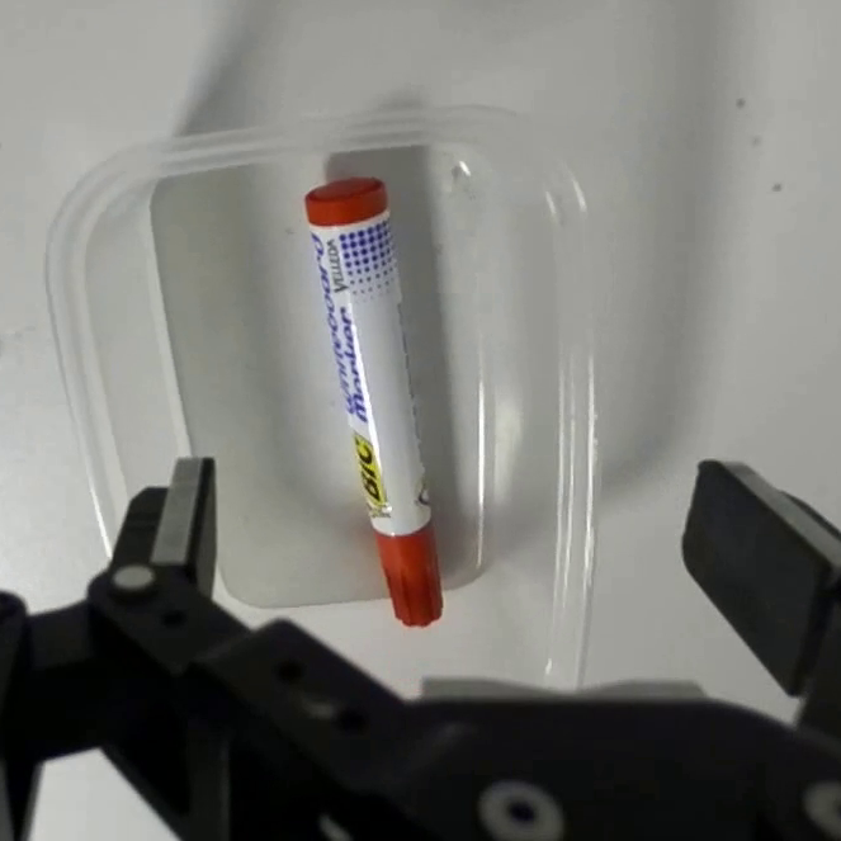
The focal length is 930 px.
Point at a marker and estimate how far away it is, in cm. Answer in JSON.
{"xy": [348, 204], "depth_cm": 21.5}
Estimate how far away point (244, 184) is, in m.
0.233
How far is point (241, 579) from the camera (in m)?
0.288
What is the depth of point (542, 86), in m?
0.224
